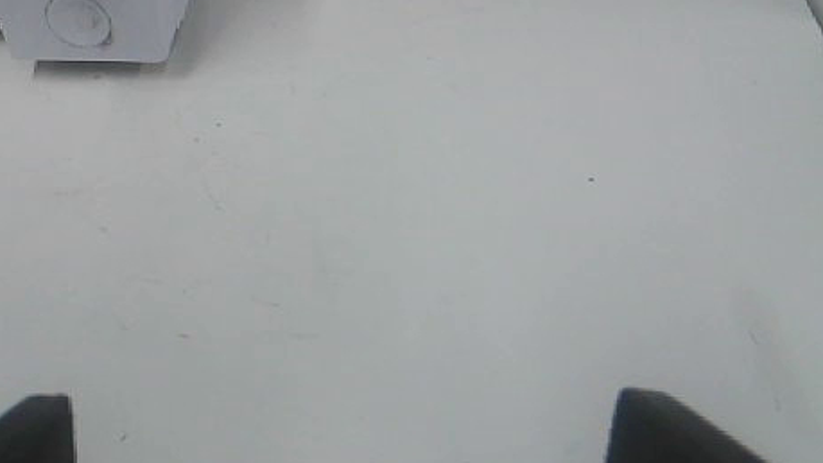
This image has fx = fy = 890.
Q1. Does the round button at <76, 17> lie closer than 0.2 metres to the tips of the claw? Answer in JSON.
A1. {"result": false}

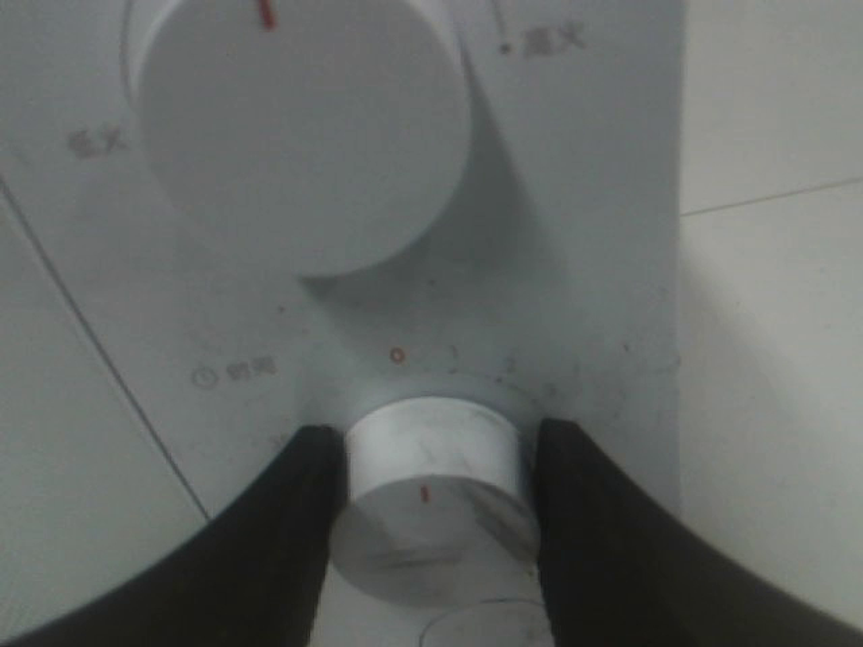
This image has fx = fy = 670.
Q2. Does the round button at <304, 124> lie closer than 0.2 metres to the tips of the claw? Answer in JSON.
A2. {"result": true}

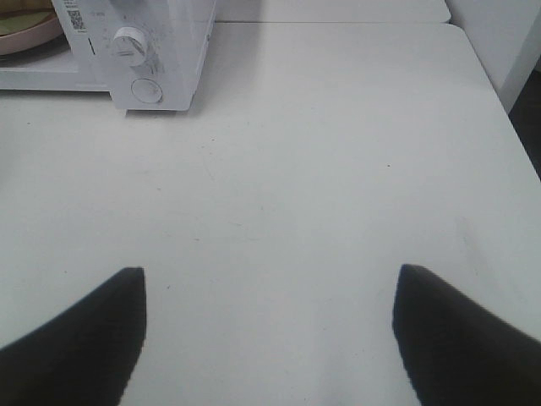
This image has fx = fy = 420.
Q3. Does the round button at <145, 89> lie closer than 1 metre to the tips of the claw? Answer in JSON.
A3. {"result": true}

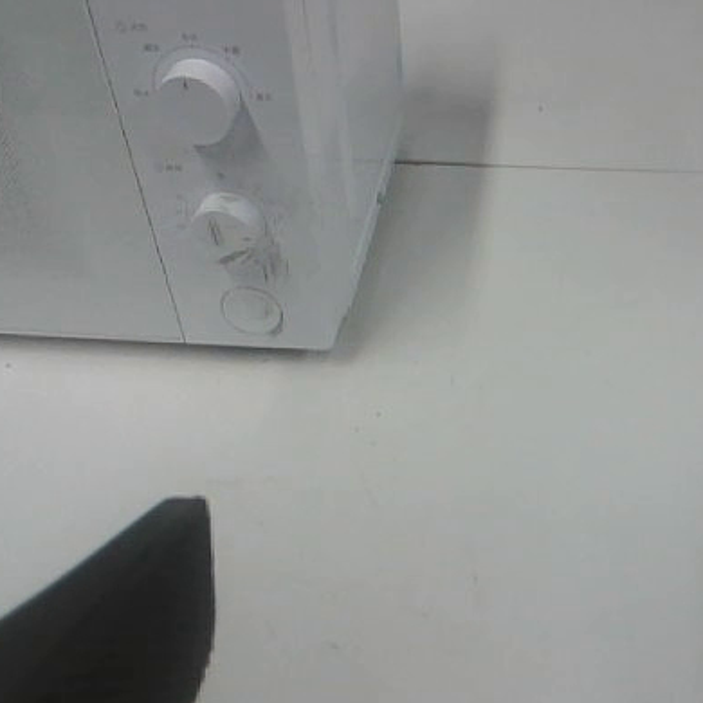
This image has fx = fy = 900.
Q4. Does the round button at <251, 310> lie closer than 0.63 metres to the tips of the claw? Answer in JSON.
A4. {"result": true}

